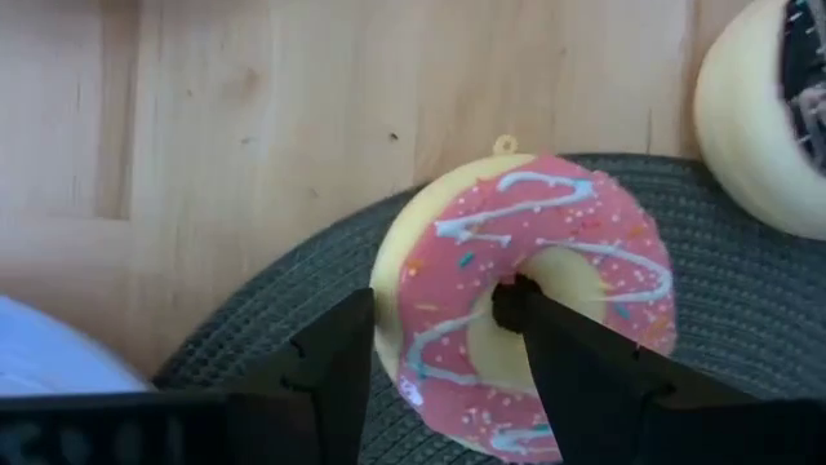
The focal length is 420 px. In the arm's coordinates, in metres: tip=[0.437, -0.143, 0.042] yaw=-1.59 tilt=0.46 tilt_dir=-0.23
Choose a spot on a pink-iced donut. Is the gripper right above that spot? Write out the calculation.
Pink-iced donut: at (542, 246)
Going straight down, the gripper lands at: (455, 310)
Error right in the picture ~ 0.022 m
Error up in the picture ~ 0.016 m
Picture right, in the arm's axes = (cos(yaw), sin(yaw)) = (cos(-1.59), sin(-1.59)) = (-0.019, -1.000)
Picture up, in the arm's axes = (-sin(yaw), cos(yaw)) = (1.000, -0.019)
Move = error right * picture right + error up * picture up = 0.022 * (-0.019, -1.000) + 0.016 * (1.000, -0.019) = (0.016, -0.022) m
Goal = tip + move = (0.437, -0.143) + (0.016, -0.022) = (0.453, -0.165) m
Length of the move = sqrt(0.016**2 + (-0.022)**2) = 0.027 m
Lined up (within 0.02 m)? 0.027 >= 0.02, so no
